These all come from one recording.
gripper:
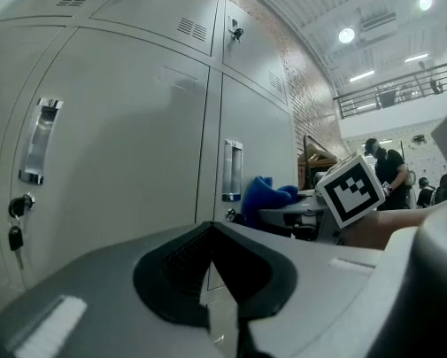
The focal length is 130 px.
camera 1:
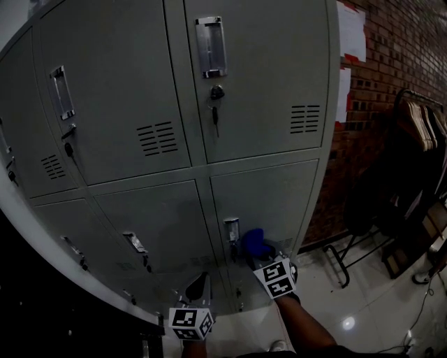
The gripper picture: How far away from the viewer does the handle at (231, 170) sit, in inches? 9.2 inches
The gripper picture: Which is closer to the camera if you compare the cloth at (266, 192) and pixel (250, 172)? The cloth at (266, 192)
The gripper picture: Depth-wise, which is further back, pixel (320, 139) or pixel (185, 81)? Pixel (320, 139)
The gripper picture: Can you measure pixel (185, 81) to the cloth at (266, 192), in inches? 9.0 inches
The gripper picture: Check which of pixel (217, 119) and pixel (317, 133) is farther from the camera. Pixel (317, 133)
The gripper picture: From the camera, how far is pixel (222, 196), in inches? 8.7 inches
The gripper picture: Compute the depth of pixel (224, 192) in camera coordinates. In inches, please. 8.9 inches
